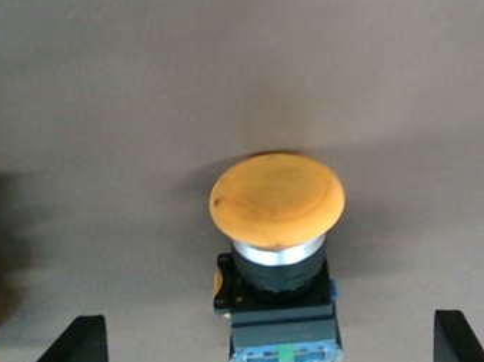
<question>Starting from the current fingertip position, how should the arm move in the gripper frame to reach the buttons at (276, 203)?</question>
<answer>0.1 centimeters right, 3.8 centimeters up, 0.5 centimeters back.</answer>
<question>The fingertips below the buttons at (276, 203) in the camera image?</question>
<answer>Yes.</answer>
